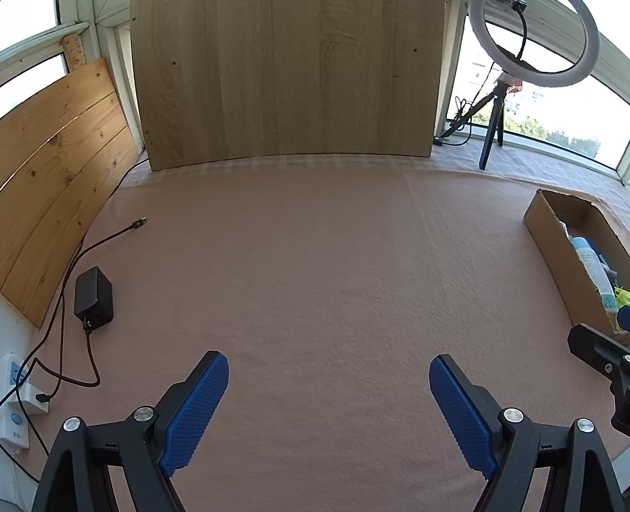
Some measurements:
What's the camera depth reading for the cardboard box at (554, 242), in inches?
About 11.8 in.

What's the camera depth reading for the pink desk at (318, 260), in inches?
About 13.1 in.

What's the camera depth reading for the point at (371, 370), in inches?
About 9.6 in.

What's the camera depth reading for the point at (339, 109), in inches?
About 17.7 in.

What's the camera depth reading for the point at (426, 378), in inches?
About 9.2 in.

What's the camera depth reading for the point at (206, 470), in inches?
About 7.1 in.

